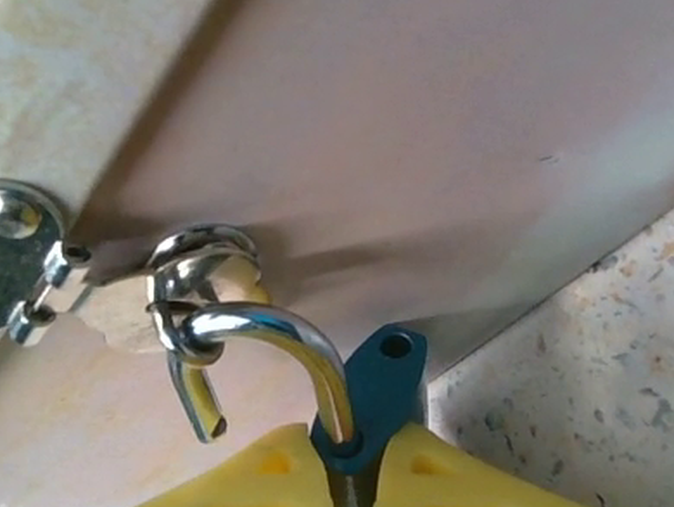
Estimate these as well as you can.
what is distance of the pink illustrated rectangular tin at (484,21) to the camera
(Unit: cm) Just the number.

5.9

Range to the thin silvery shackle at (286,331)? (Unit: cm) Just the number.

7.4

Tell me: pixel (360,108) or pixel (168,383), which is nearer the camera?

pixel (360,108)

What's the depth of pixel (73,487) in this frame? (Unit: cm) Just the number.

12.3

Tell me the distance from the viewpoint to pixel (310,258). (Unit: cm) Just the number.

8.2

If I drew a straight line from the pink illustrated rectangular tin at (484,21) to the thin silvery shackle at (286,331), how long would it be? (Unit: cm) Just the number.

3.8

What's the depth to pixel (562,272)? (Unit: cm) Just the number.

10.0

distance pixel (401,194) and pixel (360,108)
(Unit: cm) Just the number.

1.5

